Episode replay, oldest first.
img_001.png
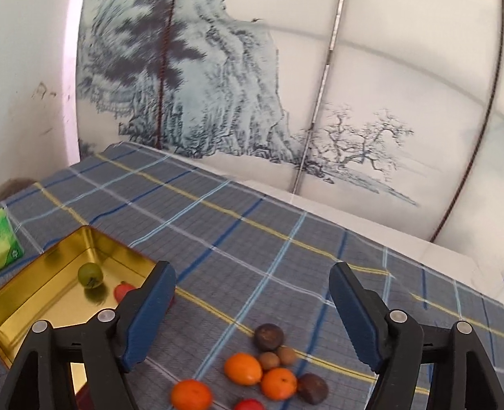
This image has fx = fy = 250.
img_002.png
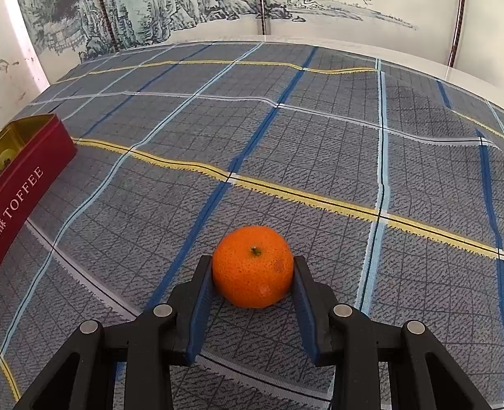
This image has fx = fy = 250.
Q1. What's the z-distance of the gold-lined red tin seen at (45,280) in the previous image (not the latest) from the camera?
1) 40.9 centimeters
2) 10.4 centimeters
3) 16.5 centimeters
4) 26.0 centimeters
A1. 4

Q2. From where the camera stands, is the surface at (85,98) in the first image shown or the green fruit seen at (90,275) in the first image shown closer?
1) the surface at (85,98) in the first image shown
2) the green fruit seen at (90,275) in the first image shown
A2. 2

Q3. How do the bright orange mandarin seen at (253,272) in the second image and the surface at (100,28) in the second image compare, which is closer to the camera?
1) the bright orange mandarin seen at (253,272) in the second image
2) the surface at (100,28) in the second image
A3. 1

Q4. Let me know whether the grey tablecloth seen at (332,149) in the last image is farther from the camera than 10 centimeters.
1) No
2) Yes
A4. 2

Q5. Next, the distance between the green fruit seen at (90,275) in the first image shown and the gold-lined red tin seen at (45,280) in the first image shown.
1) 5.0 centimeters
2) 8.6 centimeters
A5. 2

